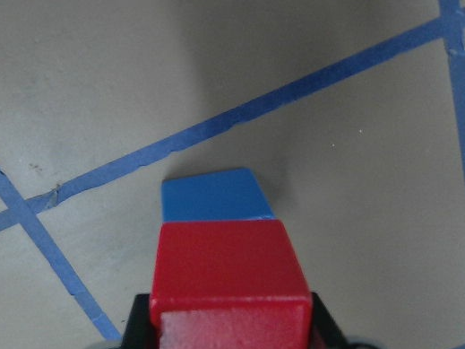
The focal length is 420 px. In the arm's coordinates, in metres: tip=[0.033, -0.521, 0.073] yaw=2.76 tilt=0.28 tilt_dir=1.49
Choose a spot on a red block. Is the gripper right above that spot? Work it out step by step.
Red block: at (231, 303)
Going straight down, the gripper lands at: (225, 315)
Gap right in the image ≈ -0.001 m
Gap up in the image ≈ 0.024 m
Image right, in the arm's axes = (cos(yaw), sin(yaw)) = (cos(2.76), sin(2.76)) = (-0.928, 0.372)
Image up, in the arm's axes = (-sin(yaw), cos(yaw)) = (-0.372, -0.928)
Move = gap right × image right + gap up × image up = -0.001 × (-0.928, 0.372) + 0.024 × (-0.372, -0.928) = (-0.008, -0.023) m
New position = tip + move = (0.033, -0.521) + (-0.008, -0.023) = (0.025, -0.544) m
Length of the move = √((-0.008)² + (-0.023)²) = 0.024 m
Lined up (within 0.02 m)? 0.024 ≥ 0.02, so no
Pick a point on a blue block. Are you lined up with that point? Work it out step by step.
Blue block: at (225, 196)
Going straight down, the gripper lands at: (225, 315)
Gap right in the image ≈ 0.008 m
Gap up in the image ≈ 0.025 m
Image right, in the arm's axes = (cos(yaw), sin(yaw)) = (cos(2.76), sin(2.76)) = (-0.928, 0.372)
Image up, in the arm's axes = (-sin(yaw), cos(yaw)) = (-0.372, -0.928)
Move = gap right × image right + gap up × image up = 0.008 × (-0.928, 0.372) + 0.025 × (-0.372, -0.928) = (-0.017, -0.020) m
New position = tip + move = (0.033, -0.521) + (-0.017, -0.020) = (0.016, -0.541) m
Length of the move = √((-0.017)² + (-0.020)²) = 0.026 m
Lined up (within 0.02 m)? 0.026 ≥ 0.02, so no
